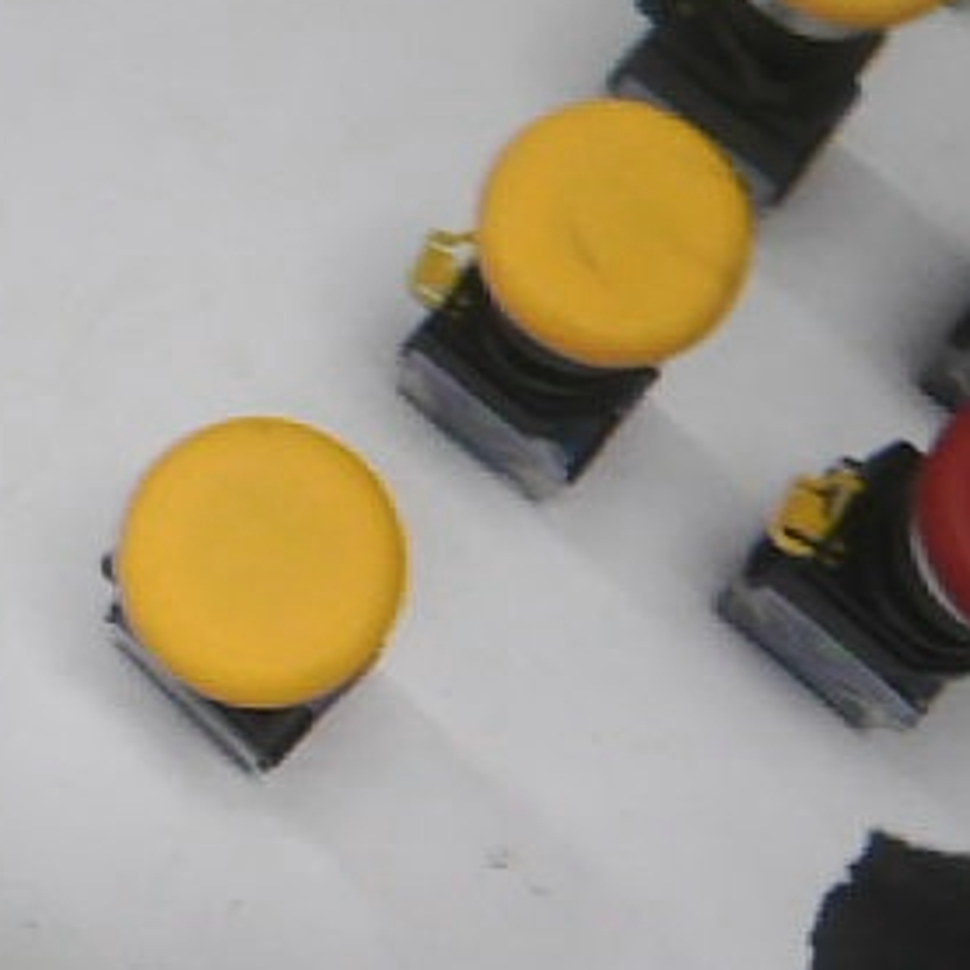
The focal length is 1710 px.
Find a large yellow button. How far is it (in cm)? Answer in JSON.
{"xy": [264, 544], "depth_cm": 22.2}
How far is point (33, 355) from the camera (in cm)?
30.2
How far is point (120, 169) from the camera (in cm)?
31.1
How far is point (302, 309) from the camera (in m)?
0.308
